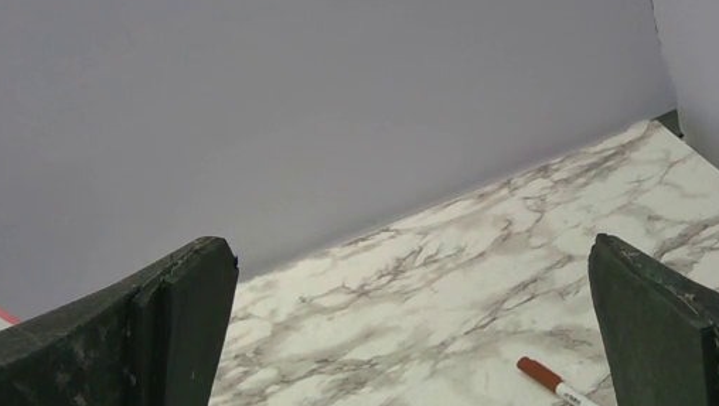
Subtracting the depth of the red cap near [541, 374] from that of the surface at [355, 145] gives 0.273m.
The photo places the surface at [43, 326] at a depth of 0.097m.
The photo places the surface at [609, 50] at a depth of 0.673m.
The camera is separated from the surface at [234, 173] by 0.745m.
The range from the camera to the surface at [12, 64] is 0.687m.
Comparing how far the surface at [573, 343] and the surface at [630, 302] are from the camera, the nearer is the surface at [630, 302].
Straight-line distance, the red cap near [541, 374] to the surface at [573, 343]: 0.042m.
